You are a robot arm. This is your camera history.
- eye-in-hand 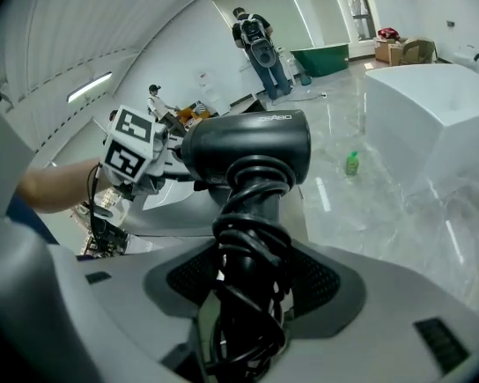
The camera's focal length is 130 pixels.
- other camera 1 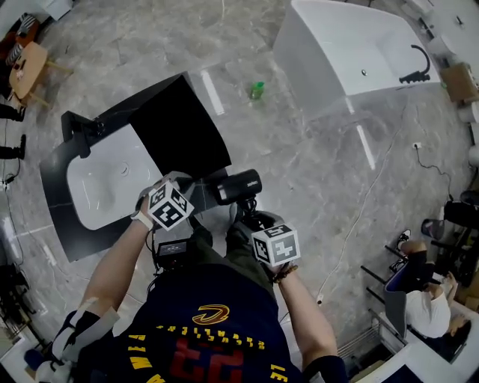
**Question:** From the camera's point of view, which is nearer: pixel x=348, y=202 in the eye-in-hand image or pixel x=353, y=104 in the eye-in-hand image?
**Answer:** Pixel x=348, y=202 in the eye-in-hand image

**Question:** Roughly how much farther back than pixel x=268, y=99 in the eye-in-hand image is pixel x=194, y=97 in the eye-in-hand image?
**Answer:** 727mm

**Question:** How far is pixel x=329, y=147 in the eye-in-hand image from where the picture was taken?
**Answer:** 1036mm

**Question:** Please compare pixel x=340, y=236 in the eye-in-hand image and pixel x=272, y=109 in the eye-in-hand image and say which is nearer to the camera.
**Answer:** Pixel x=340, y=236 in the eye-in-hand image

